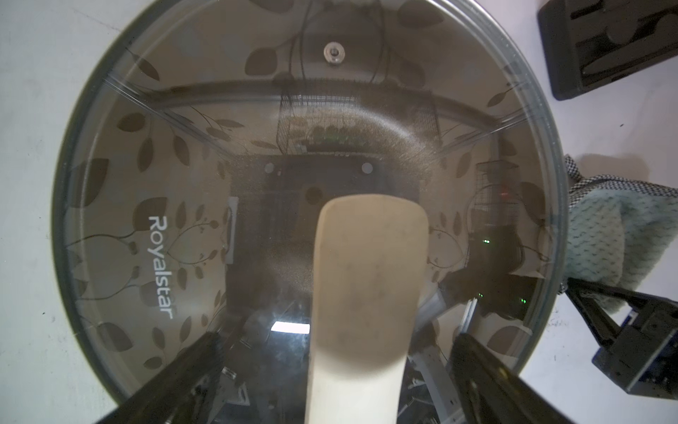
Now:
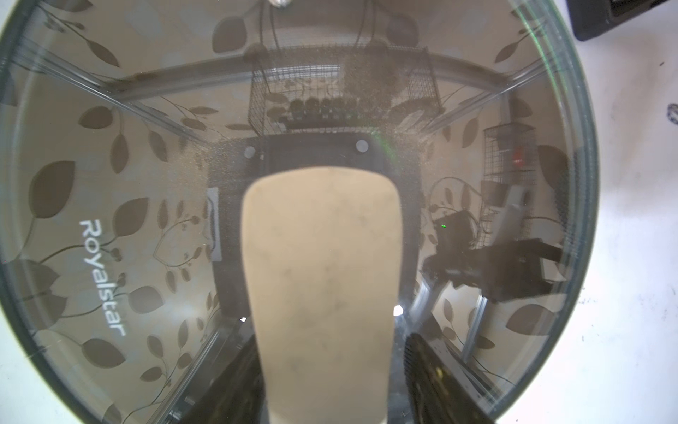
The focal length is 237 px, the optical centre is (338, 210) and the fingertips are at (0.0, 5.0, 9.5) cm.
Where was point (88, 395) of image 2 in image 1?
[118, 374]
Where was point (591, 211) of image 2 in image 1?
[561, 243]
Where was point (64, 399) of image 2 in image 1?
[99, 376]
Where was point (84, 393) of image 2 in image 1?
[116, 372]
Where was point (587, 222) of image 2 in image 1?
[558, 253]
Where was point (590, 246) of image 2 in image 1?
[559, 275]
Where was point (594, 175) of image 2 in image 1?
[564, 213]
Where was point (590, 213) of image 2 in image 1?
[561, 245]
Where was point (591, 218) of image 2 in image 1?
[561, 250]
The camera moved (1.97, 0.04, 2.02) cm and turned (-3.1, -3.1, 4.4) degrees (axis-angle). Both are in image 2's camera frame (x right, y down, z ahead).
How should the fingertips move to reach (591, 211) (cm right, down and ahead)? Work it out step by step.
Same point in image 1: (561, 243)
Lens distortion: small
Corrected for the turn = (561, 243) rotated by (3.1, 3.1, -4.4) degrees = (587, 213)
Parallax in x = 587 - 591 = -4 px, too small to triangulate
Depth by eye: about 14.2 cm
Right of the camera: about 15.3 cm
Down from the camera: about 0.0 cm
Offset = (right, down, depth) - fingertips = (15.3, 0.0, 14.2) - (0.0, 5.0, 9.5) = (15.3, -5.0, 4.7) cm
If I closed now, would that point be between the fingertips? no
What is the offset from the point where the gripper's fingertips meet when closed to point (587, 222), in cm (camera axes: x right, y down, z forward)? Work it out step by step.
Same point in image 1: (558, 253)
Lens distortion: small
Corrected for the turn = (558, 253) rotated by (3.1, 3.1, -4.4) degrees = (584, 224)
Parallax in x = 584 - 587 = -3 px, too small to triangulate
Depth by eye: about 14.3 cm
Right of the camera = (x - centre x) * depth / focal length = (587 - 338) * 14.3 / 237 = 15.0 cm
Down from the camera = (y - centre y) * depth / focal length = (222 - 210) * 14.3 / 237 = 0.7 cm
Offset = (right, down, depth) - fingertips = (15.0, 0.7, 14.3) - (0.0, 5.0, 9.5) = (15.0, -4.3, 4.8) cm
If I closed now, would that point be between the fingertips? no
